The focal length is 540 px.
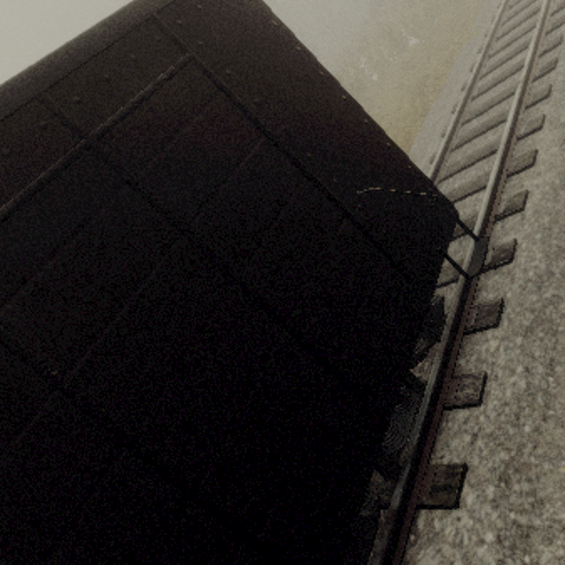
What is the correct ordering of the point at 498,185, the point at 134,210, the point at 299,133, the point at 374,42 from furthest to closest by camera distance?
the point at 374,42 → the point at 498,185 → the point at 299,133 → the point at 134,210

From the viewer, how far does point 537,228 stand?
6856mm

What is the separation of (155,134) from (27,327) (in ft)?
5.52

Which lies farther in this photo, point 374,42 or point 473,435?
point 374,42

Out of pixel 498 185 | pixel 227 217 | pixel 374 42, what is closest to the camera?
pixel 227 217

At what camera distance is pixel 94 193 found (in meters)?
3.38

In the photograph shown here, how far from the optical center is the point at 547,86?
30.7 ft

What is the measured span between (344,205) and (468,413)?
2431 mm

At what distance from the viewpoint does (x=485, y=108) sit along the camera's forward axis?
1081 cm

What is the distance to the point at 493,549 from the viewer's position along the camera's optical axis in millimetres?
4470

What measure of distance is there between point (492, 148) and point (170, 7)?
6690 mm

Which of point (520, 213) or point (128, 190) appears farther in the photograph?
point (520, 213)

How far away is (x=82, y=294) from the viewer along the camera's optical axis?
10.4 feet

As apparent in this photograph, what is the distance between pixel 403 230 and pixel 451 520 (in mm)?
2537

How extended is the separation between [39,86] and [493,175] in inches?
265

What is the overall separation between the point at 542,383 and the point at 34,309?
453 centimetres

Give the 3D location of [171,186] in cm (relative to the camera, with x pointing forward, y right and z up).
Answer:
(377, -81, 70)

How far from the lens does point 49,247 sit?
3.11 meters

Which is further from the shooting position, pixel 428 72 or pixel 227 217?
pixel 428 72

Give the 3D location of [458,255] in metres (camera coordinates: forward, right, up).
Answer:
(7.75, 2.43, 0.43)

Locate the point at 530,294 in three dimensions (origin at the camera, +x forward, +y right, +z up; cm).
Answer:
(614, 268, -9)

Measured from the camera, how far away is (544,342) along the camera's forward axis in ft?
18.4

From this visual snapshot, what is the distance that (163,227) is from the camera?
3.63m
